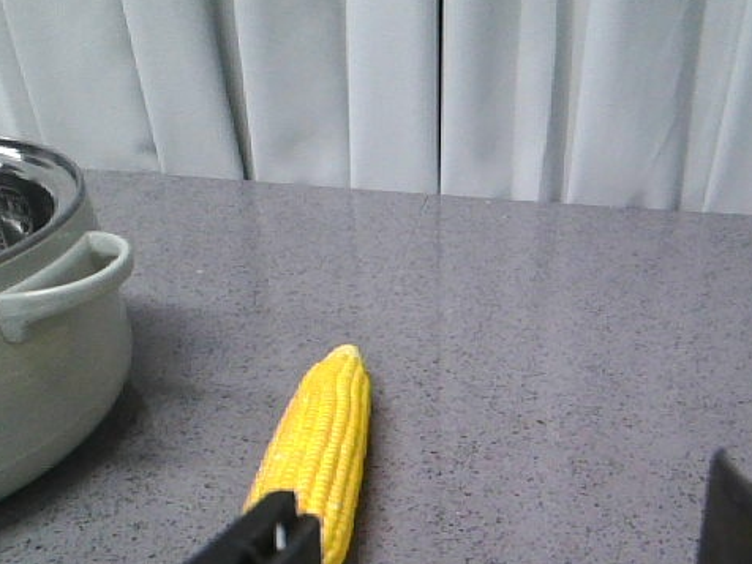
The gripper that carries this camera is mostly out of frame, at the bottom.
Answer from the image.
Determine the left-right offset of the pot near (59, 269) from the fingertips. Left 21.0 centimetres.
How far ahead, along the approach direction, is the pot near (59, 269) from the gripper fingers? 26.0 centimetres.
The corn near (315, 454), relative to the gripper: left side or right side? Left.
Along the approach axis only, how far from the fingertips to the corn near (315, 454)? 23.4 centimetres.
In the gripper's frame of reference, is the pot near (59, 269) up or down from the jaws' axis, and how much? Down 3.5 centimetres.
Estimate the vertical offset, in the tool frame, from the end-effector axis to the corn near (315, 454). Down 12.0 centimetres.
